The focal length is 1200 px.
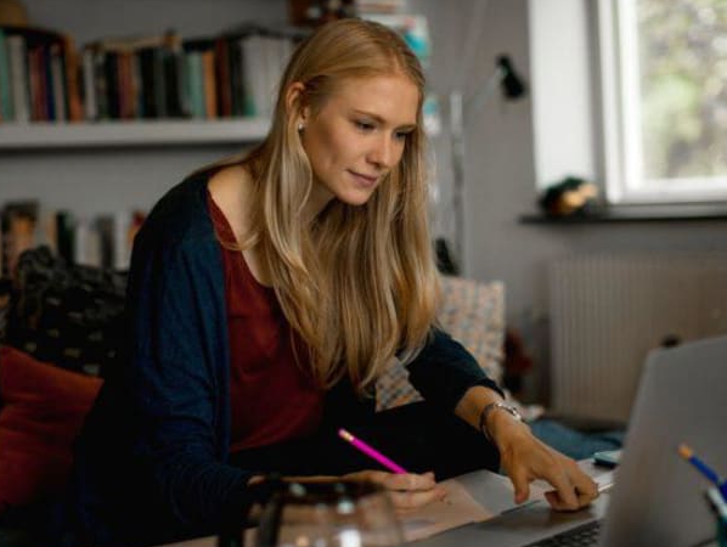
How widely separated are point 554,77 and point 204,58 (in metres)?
1.34

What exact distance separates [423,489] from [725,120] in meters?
3.01

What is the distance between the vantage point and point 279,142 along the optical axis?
5.74 ft

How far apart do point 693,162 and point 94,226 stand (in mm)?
1967

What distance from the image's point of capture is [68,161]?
364cm

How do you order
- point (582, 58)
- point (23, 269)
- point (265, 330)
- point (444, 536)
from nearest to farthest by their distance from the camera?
point (444, 536) < point (265, 330) < point (23, 269) < point (582, 58)

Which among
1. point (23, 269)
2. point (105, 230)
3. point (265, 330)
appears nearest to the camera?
point (265, 330)

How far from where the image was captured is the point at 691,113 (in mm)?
4020

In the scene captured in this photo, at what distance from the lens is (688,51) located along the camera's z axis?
13.1ft

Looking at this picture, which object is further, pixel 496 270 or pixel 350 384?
pixel 496 270

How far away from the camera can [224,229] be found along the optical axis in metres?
1.67

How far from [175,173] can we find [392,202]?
210 cm

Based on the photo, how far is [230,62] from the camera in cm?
360

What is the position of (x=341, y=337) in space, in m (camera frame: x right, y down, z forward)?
(-0.03, 0.10, 1.79)

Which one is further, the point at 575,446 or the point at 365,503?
the point at 575,446

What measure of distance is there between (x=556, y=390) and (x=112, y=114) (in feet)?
5.96

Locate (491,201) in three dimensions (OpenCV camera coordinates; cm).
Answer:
(47, -27, 443)

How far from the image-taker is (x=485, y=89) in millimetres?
4159

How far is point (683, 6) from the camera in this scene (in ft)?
13.2

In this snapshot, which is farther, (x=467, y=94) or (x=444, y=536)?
(x=467, y=94)

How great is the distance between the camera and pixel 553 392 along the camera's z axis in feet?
13.9

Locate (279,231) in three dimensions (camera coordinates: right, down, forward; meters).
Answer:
(-0.12, -0.06, 1.70)

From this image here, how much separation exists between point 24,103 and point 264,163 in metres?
1.74
